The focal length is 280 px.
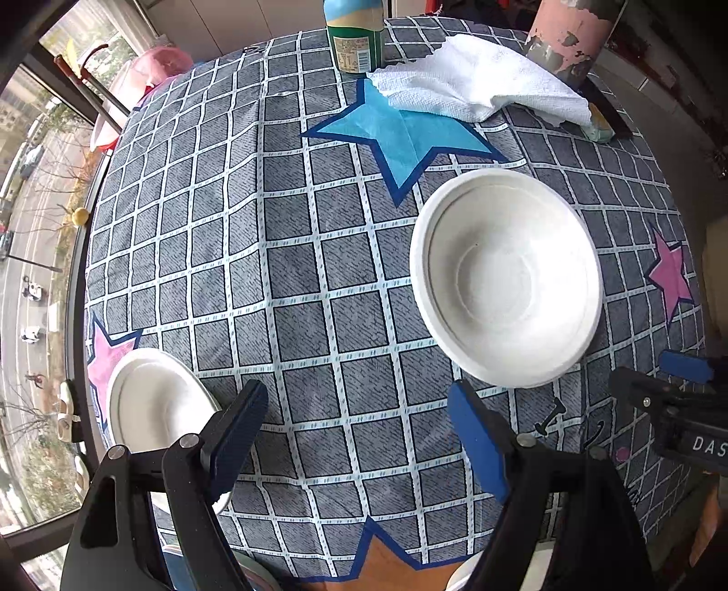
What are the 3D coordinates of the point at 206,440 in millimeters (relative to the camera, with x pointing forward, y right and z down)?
(67, -45, 39)

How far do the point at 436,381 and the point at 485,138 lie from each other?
0.207 metres

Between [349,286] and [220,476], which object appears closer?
[220,476]

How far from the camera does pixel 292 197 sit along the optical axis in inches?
7.64

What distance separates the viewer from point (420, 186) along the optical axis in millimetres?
190

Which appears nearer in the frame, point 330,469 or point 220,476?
point 220,476

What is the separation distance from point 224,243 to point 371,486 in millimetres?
209

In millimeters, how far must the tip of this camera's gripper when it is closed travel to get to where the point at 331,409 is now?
58

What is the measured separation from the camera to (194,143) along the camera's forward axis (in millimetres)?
209

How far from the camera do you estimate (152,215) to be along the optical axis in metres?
0.202

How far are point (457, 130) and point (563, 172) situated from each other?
108 millimetres

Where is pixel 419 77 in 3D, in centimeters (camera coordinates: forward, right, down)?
(19.0, 5.8, -21.5)

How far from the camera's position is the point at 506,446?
0.210ft

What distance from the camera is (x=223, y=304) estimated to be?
18.8 centimetres

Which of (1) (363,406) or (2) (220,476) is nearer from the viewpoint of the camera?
(2) (220,476)

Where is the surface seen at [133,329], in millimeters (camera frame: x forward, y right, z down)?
(189, -200, 20)

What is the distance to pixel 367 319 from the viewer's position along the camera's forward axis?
180mm

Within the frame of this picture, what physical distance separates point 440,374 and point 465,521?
127 millimetres

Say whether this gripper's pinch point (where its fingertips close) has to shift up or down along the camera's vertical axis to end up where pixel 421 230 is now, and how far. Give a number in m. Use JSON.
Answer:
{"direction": "up", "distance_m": 0.083}

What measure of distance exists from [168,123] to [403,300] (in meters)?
0.338

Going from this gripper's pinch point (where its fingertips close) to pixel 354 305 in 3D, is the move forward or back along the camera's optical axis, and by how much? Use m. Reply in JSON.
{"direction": "forward", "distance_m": 0.051}

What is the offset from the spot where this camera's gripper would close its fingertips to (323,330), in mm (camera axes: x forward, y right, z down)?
(51, -22, -20)

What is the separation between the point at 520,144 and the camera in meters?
0.191

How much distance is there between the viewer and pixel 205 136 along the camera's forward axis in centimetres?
20.9

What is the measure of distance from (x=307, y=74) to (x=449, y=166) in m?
0.183
